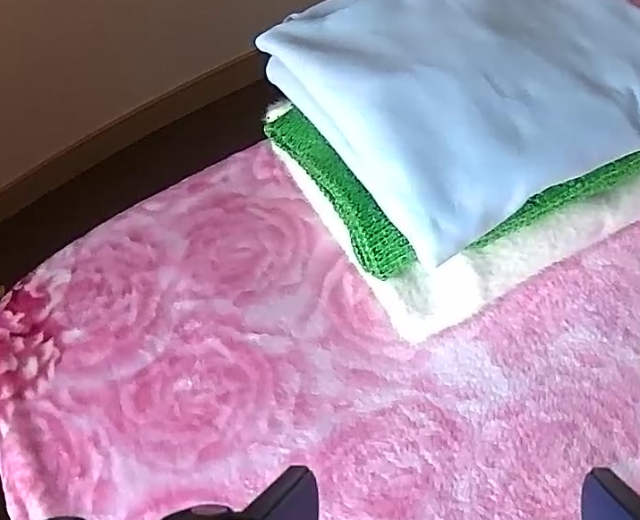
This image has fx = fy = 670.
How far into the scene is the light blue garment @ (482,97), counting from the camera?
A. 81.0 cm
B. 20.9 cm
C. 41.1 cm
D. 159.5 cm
C.

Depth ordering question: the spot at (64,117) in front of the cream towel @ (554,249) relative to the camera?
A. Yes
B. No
B.

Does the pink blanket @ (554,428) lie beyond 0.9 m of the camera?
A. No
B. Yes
A.

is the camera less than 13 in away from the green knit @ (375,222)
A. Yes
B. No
B.

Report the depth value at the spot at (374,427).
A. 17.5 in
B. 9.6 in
A.

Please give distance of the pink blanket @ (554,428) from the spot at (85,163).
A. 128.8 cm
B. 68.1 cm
A.

